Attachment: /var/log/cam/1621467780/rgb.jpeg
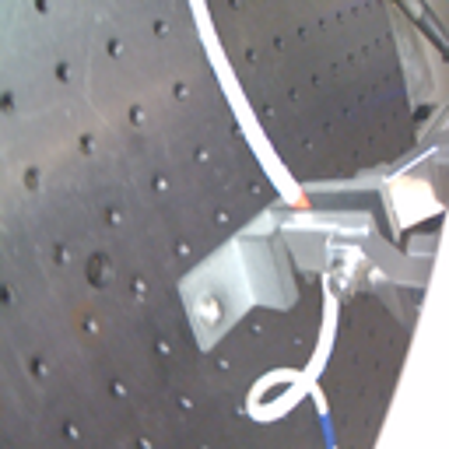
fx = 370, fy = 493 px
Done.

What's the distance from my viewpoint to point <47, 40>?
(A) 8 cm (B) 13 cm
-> B
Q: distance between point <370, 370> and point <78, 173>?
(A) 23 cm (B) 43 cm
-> A
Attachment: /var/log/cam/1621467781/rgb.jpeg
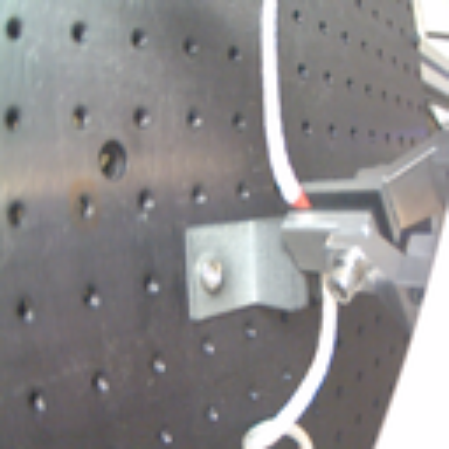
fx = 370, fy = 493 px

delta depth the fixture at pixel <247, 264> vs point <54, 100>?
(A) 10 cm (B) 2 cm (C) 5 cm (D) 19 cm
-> C
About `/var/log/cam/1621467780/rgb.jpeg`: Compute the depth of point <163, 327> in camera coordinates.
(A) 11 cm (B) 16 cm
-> B
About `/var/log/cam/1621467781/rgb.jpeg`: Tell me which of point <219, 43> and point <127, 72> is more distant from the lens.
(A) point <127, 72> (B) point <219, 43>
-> B
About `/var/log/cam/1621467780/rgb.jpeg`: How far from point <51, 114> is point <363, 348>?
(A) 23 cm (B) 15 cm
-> A
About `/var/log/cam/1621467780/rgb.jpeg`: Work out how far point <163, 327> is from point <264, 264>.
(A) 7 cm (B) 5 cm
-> B
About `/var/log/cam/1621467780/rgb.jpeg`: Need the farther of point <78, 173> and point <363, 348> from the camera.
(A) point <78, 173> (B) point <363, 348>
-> B
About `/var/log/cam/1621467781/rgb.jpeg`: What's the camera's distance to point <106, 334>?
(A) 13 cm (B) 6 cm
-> A
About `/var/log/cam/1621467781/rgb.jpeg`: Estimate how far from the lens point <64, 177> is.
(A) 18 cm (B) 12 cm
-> B
